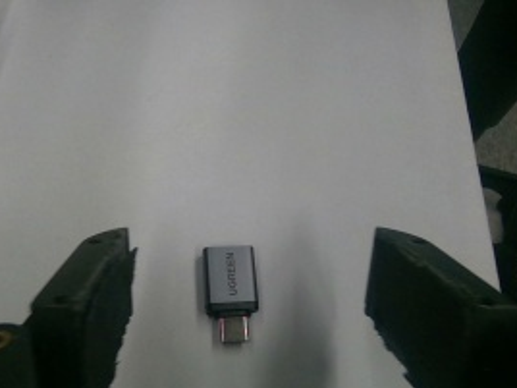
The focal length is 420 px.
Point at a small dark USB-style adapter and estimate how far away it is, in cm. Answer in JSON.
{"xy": [232, 300], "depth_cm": 11.2}
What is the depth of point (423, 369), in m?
0.08
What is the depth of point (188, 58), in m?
0.15
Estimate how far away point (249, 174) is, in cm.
13.6
